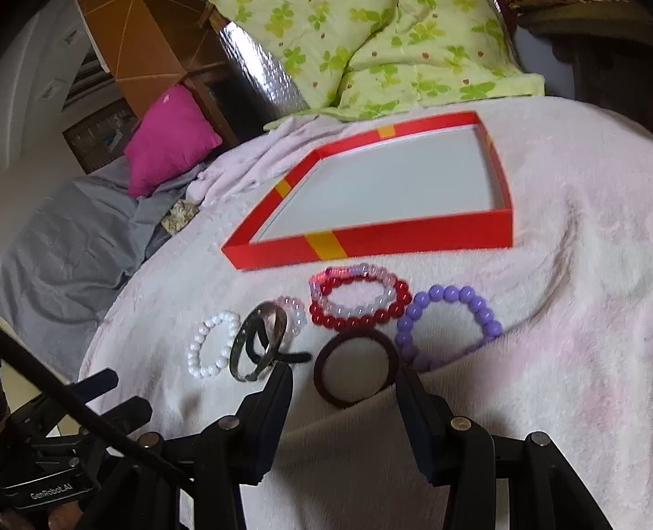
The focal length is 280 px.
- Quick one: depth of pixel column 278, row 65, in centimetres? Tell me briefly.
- In camera coordinates, pixel column 278, row 65 has a depth of 87.4cm.
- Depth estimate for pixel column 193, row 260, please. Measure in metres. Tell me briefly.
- Pixel column 193, row 260 appears at a camera distance of 0.402m.
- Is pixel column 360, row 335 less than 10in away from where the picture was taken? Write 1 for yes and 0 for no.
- 1
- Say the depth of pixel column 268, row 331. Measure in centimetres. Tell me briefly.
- The estimated depth of pixel column 268, row 331 from the camera is 18.4cm.
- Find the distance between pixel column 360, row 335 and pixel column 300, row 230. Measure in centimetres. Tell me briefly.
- distance from pixel column 360, row 335 to pixel column 300, row 230 is roughly 15.8cm
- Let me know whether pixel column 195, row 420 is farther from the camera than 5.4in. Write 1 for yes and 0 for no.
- 1
